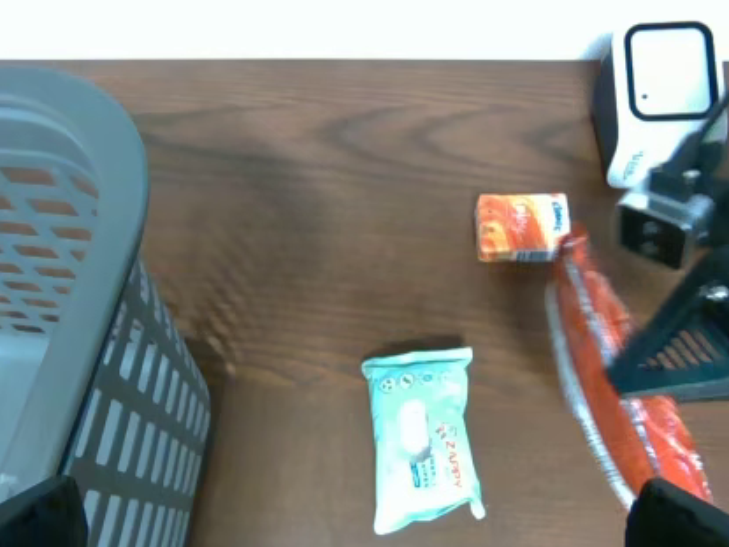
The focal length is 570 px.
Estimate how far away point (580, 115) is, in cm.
55.1
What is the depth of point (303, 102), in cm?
57.7
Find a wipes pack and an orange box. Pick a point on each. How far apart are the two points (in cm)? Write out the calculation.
Wipes pack: at (427, 482), depth ≈ 39.2 cm
Orange box: at (520, 218), depth ≈ 47.6 cm
Gap across the image ≈ 21.4 cm
Depth gap = 47.6 − 39.2 = 8.4 cm
Distance = √(gap across the image² + depth gap²) = √(21.4² + 8.4²) = 23.0 cm
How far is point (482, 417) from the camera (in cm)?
44.1
